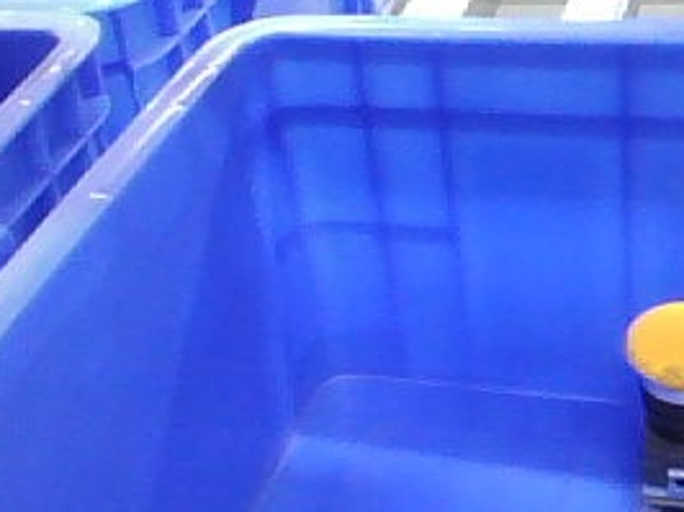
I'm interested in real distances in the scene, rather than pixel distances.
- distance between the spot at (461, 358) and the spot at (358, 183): 0.088 m.
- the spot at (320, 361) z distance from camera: 0.526 m.
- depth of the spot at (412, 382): 0.526 m.
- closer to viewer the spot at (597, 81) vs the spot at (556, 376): The spot at (597, 81).
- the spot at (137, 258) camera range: 0.391 m.
